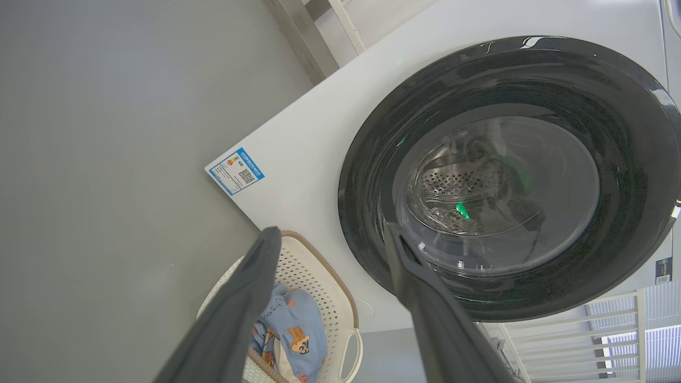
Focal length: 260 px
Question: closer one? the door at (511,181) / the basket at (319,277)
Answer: The door

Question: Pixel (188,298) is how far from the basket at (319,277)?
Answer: 23.8 centimeters

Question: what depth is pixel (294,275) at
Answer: 54.5 centimeters

